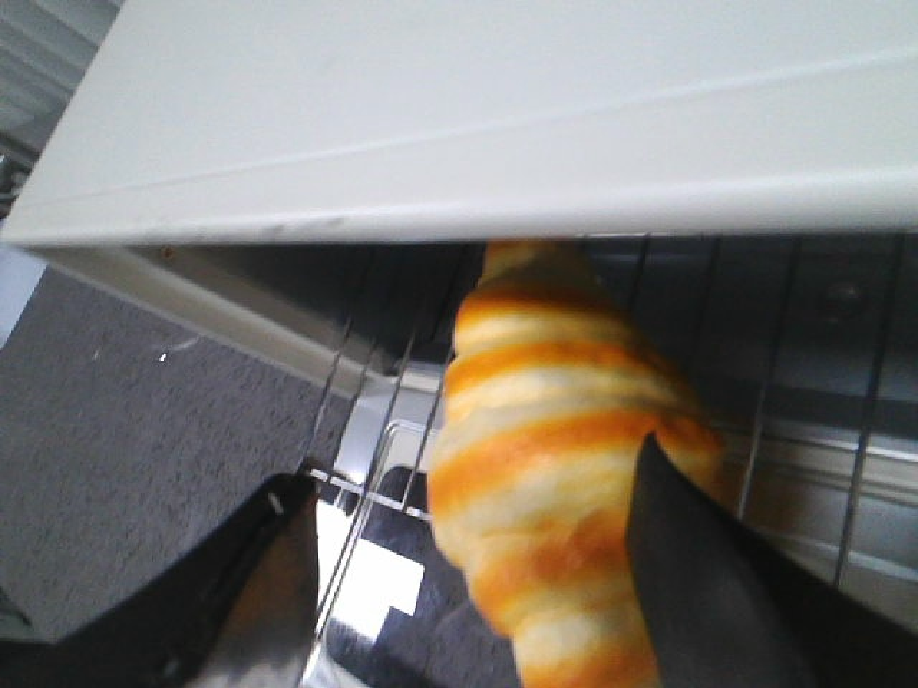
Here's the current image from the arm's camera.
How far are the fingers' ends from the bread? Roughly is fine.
6 centimeters.
